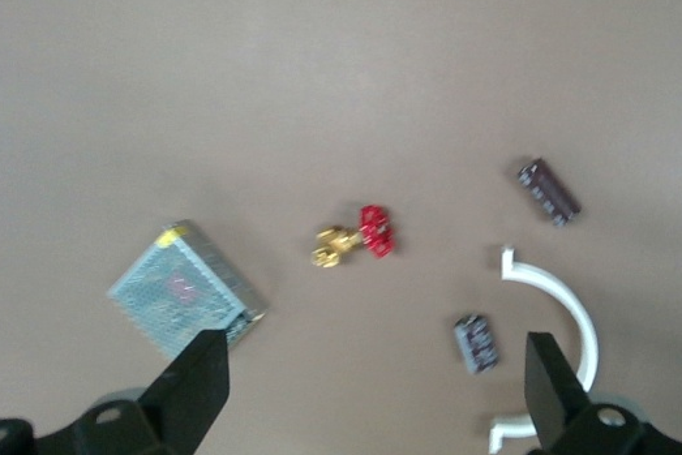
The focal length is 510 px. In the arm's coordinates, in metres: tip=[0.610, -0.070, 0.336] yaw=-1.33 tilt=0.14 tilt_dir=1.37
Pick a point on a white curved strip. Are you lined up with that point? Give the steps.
White curved strip: at (510, 426)
Spot straight below the gripper: (442, 221)
Error right in the picture ≈ 0.062 m
Error up in the picture ≈ -0.196 m
Picture right, in the arm's axes = (cos(yaw), sin(yaw)) = (cos(-1.33), sin(-1.33)) = (0.238, -0.971)
Picture up, in the arm's axes = (-sin(yaw), cos(yaw)) = (0.971, 0.238)
Move = error right * picture right + error up * picture up = 0.062 * (0.238, -0.971) + (-0.196) * (0.971, 0.238) = (-0.176, -0.107) m
Target = tip + move = (0.610, -0.070) + (-0.176, -0.107) = (0.434, -0.177) m
Distance to move = sqrt((-0.176)^2 + (-0.107)^2) = 0.206 m
Lined up (within 0.02 m)? 0.206 >= 0.02, so no
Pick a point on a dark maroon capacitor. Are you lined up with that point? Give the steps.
Dark maroon capacitor: at (536, 176)
Spot straight below the gripper: (442, 221)
Error right in the picture ≈ 0.088 m
Error up in the picture ≈ 0.044 m
Picture right, in the arm's axes = (cos(yaw), sin(yaw)) = (cos(-1.33), sin(-1.33)) = (0.238, -0.971)
Picture up, in the arm's axes = (-sin(yaw), cos(yaw)) = (0.971, 0.238)
Move = error right * picture right + error up * picture up = 0.088 * (0.238, -0.971) + 0.044 * (0.971, 0.238) = (0.064, -0.075) m
Target = tip + move = (0.610, -0.070) + (0.064, -0.075) = (0.674, -0.145) m
Distance to move = sqrt(0.064^2 + (-0.075)^2) = 0.099 m
Lined up (within 0.02 m)? 0.099 >= 0.02, so no
